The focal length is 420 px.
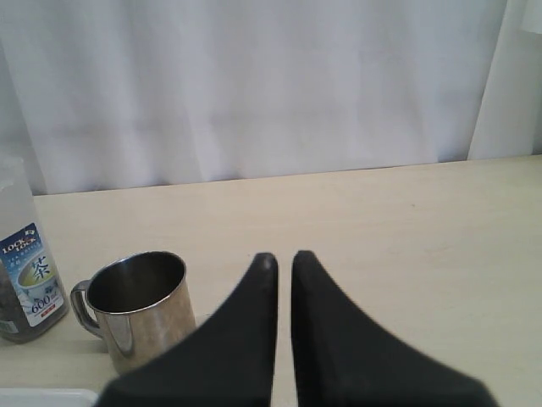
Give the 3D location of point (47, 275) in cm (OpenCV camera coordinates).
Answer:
(-21.7, 8.7, 41.1)

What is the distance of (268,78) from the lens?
640mm

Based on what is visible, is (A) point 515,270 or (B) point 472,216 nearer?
(A) point 515,270

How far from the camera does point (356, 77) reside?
63.8 cm

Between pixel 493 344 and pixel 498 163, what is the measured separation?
16.25 inches

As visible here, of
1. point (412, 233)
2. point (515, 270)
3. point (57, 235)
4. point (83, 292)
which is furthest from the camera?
point (57, 235)

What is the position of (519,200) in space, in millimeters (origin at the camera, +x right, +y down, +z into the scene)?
(340, 19, 575)

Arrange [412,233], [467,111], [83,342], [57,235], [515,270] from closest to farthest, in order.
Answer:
[83,342] → [515,270] → [412,233] → [57,235] → [467,111]

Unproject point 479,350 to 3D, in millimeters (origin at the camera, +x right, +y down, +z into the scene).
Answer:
(177, 138, 356)

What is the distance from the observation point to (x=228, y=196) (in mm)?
666

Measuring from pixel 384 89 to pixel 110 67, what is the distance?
0.419 m

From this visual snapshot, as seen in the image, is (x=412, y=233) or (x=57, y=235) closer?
(x=412, y=233)

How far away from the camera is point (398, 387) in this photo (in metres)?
0.053

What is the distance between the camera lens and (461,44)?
24.72 inches

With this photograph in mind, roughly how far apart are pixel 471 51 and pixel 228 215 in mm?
439

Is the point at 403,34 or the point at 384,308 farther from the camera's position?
the point at 403,34

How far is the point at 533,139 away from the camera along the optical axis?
2.295 feet

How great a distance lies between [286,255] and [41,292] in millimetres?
260

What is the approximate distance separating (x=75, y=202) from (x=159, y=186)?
136 mm

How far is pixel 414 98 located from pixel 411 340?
40.7 cm

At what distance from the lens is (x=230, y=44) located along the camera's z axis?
2.032 feet

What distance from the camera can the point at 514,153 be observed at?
711 mm

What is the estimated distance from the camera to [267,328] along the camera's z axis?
7.5 centimetres
